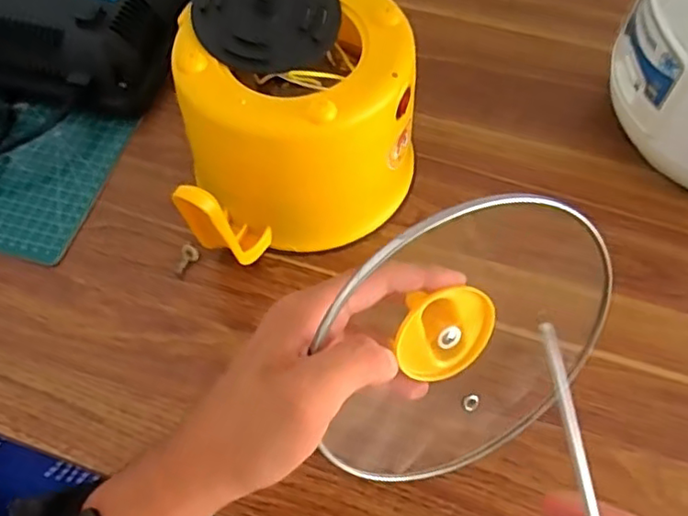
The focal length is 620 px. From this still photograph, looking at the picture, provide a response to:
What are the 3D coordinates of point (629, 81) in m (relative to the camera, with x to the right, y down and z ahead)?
(0.213, -0.132, 0.469)

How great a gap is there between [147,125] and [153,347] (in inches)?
7.49

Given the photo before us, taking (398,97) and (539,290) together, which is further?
(539,290)

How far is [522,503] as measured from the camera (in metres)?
0.37

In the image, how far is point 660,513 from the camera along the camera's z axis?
0.36 metres

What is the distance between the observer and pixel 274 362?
250 millimetres

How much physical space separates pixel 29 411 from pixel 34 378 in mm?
22

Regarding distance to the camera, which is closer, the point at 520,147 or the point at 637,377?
the point at 637,377

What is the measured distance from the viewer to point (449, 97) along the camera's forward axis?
0.54 metres

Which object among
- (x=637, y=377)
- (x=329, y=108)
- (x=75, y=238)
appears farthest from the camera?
(x=75, y=238)

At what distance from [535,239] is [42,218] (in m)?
0.36

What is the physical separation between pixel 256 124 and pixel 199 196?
0.06 metres

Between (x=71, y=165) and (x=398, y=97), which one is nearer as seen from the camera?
(x=398, y=97)

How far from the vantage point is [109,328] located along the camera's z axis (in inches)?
16.66

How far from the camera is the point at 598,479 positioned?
0.38m

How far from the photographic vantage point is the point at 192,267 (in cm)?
44.9

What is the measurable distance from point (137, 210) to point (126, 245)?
0.097ft

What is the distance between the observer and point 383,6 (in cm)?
40.0

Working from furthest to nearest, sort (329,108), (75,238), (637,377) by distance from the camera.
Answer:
(75,238)
(637,377)
(329,108)

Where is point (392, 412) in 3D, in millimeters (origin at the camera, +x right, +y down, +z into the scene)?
(30, 96, 386)

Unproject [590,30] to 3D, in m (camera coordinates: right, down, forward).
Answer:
(0.216, -0.199, 0.549)

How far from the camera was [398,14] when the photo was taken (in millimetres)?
398

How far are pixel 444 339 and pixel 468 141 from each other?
0.25 metres
